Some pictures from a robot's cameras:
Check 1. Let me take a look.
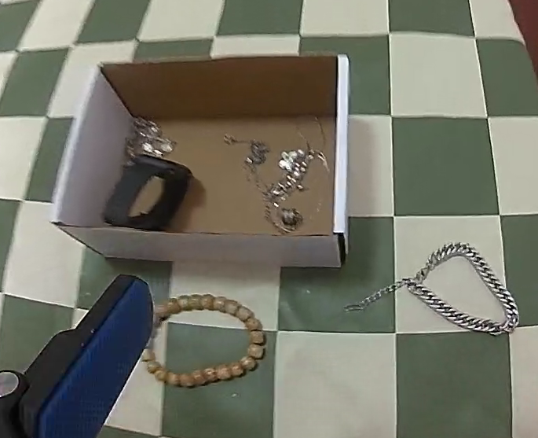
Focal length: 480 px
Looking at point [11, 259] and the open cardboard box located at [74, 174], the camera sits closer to the open cardboard box located at [74, 174].
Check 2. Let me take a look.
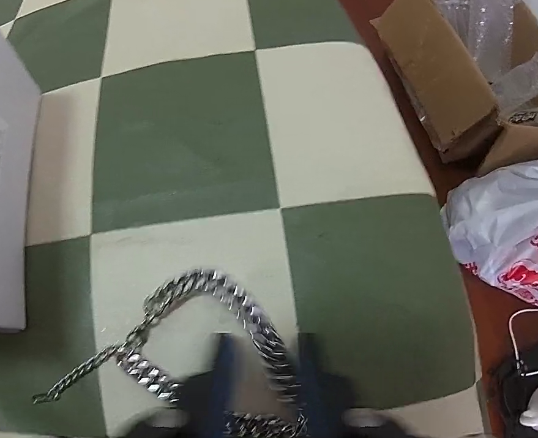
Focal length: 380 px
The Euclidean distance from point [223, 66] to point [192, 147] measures 4.4cm.
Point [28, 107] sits 14.4cm from the camera.
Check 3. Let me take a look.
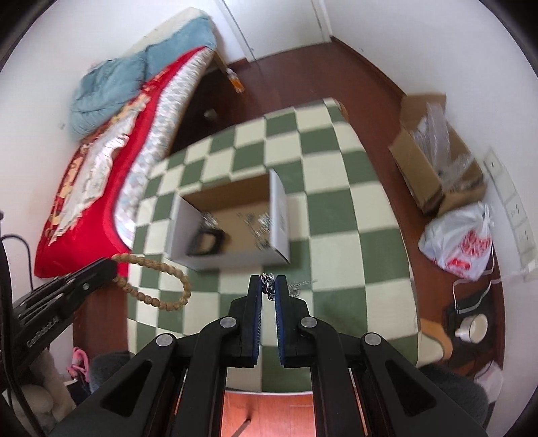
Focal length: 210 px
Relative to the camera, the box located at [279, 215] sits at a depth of 28.0cm.
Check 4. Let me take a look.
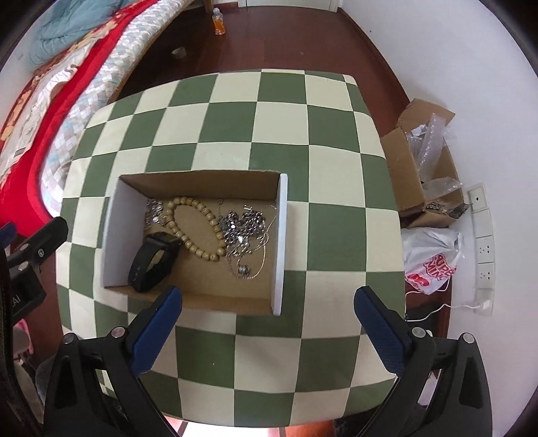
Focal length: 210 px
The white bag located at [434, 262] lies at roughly 47.7cm from the camera.
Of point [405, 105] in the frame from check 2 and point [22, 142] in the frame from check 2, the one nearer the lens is point [22, 142] in the frame from check 2.
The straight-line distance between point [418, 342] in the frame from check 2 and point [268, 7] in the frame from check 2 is 17.1cm.
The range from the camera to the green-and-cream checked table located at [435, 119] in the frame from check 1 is 34.2cm.
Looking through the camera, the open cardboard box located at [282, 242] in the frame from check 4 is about 16.2cm away.
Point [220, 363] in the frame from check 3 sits 5.5cm from the camera.
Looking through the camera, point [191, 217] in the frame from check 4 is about 23.8cm away.
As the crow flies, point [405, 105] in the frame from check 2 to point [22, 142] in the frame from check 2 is 66.6cm.
